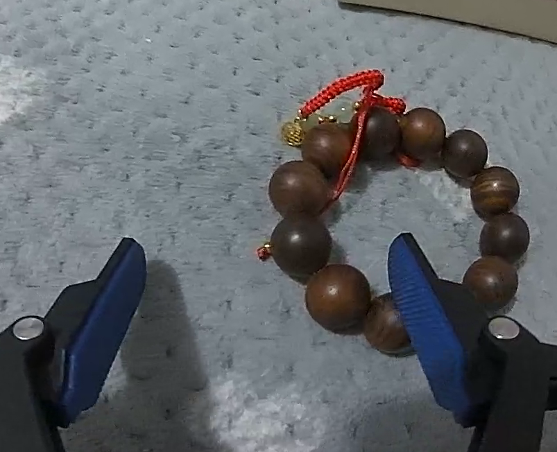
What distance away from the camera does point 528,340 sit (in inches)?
2.74

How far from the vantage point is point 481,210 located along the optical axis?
0.151 metres

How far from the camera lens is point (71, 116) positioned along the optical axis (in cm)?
14.6

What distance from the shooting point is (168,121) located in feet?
0.503

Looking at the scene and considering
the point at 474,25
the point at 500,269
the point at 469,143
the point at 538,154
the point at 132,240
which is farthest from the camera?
the point at 474,25

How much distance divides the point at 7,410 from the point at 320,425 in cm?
8.8

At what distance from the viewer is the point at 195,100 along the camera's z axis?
0.159 m

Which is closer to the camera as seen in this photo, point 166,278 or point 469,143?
point 166,278

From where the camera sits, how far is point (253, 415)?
0.116m

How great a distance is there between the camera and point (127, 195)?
0.138 m

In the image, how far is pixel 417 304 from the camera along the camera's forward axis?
97 millimetres

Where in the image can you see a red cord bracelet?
(349,104)

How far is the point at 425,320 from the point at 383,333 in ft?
0.106

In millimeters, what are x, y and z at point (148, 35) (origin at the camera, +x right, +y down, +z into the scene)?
(-58, -83, 170)

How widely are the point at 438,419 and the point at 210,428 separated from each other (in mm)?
69

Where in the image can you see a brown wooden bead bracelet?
(404,207)

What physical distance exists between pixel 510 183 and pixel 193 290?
118 millimetres

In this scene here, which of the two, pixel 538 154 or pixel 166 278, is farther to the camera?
pixel 538 154

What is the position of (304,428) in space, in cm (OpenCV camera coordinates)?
(0.8, 6.0, 11.6)
